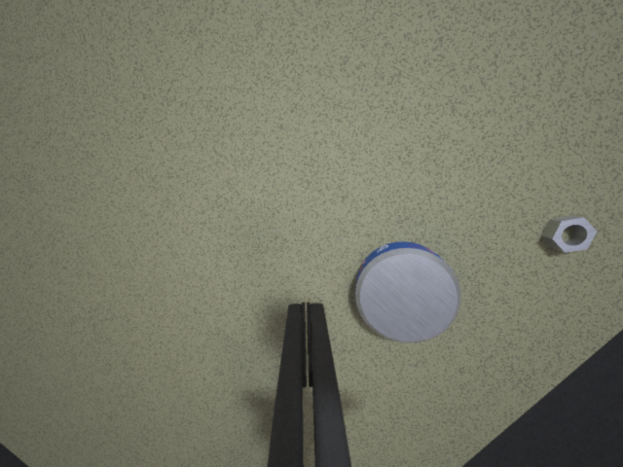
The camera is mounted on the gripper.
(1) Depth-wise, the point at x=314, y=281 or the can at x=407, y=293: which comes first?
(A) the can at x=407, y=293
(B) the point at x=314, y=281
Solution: A
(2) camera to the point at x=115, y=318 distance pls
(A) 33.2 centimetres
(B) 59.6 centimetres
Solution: A
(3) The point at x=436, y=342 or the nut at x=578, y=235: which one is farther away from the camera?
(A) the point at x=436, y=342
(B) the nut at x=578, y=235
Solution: A
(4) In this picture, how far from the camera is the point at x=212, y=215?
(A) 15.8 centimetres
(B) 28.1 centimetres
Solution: B
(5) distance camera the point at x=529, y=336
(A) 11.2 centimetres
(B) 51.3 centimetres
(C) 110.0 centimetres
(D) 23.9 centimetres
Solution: D
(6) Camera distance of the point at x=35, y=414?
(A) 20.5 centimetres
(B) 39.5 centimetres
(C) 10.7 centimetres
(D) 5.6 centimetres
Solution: B
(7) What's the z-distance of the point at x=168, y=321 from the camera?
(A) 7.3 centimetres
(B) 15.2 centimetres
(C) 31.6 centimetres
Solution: C
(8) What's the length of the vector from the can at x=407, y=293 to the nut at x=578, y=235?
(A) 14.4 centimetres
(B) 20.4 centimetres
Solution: A
